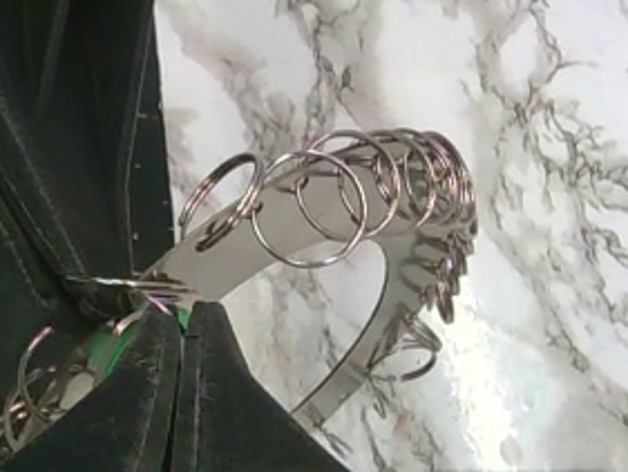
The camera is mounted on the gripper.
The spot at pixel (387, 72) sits 0.47 m from the camera.
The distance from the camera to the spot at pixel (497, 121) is 0.45 m.
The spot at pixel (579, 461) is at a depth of 0.37 m.
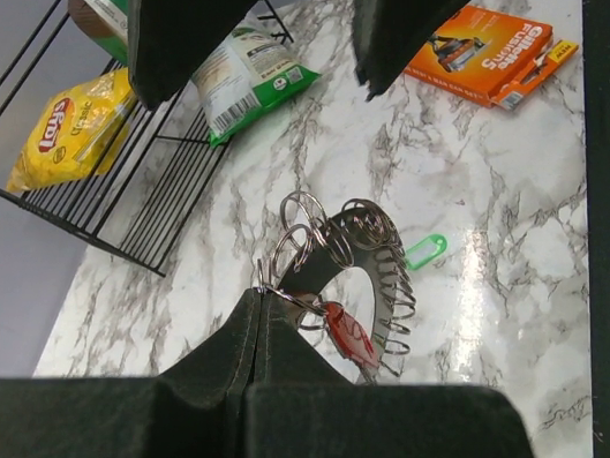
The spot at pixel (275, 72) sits 0.63 m from the camera.
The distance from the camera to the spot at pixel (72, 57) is 0.72 m.
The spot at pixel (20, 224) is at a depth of 0.66 m.
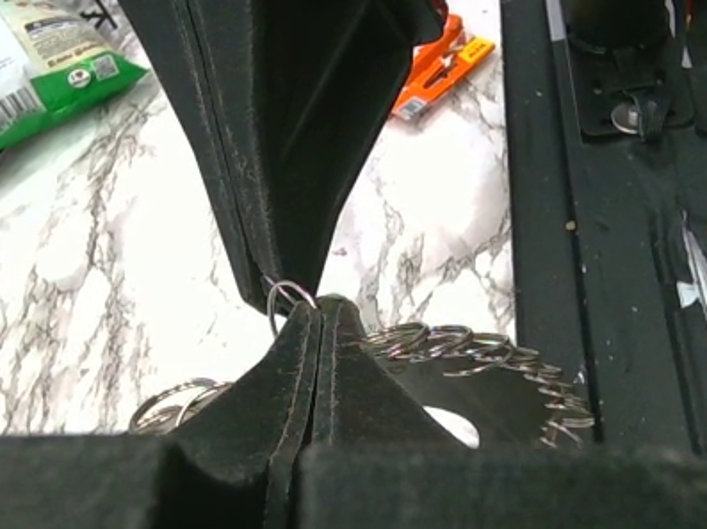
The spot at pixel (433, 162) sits 0.48 m from the camera.
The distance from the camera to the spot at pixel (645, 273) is 0.38 m.
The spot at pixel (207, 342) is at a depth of 0.44 m.
